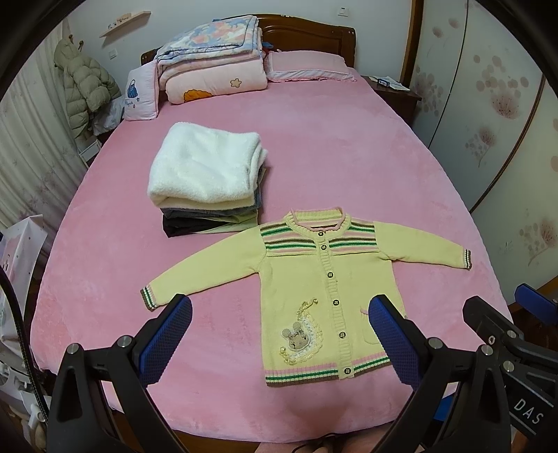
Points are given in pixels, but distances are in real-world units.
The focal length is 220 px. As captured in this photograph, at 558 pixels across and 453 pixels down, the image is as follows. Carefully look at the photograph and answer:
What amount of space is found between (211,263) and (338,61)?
5.317 feet

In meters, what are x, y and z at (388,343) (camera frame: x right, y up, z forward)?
(0.052, -0.051, 0.084)

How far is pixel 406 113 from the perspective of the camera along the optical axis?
1398 mm

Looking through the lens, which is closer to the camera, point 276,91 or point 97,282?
point 97,282

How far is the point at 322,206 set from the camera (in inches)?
22.61

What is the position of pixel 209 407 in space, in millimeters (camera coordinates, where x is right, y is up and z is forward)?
(-135, -337, 308)

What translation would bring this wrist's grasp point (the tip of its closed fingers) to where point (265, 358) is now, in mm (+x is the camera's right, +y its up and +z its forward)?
(-23, -198, 233)

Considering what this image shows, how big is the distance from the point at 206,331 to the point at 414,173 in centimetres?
81.1

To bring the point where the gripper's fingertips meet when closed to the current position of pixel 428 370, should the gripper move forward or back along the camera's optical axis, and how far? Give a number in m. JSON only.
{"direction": "back", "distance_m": 0.080}

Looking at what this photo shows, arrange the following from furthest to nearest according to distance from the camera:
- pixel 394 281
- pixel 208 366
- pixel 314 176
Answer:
pixel 314 176 → pixel 394 281 → pixel 208 366

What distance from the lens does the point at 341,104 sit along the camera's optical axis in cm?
94.1

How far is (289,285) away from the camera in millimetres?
450

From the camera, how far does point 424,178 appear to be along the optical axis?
0.635 meters

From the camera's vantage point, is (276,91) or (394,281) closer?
(394,281)

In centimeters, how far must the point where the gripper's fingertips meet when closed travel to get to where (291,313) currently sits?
30.9

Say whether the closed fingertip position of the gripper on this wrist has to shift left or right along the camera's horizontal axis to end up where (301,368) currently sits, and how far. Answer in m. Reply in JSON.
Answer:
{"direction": "right", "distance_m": 0.043}

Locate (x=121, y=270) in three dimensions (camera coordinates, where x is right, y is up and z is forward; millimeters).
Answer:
(-438, -96, 483)

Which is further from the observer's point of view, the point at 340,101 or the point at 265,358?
the point at 340,101

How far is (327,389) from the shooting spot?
1.060 ft

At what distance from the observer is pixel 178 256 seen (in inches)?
19.91

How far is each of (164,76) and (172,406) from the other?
1.493 meters

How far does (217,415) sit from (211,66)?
4.783 ft

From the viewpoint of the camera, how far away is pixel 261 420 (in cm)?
29.7

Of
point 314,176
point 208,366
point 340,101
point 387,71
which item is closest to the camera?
point 208,366

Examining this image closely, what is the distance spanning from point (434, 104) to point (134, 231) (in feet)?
6.954

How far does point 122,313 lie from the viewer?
0.415 m

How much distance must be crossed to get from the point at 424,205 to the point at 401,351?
2.174ft
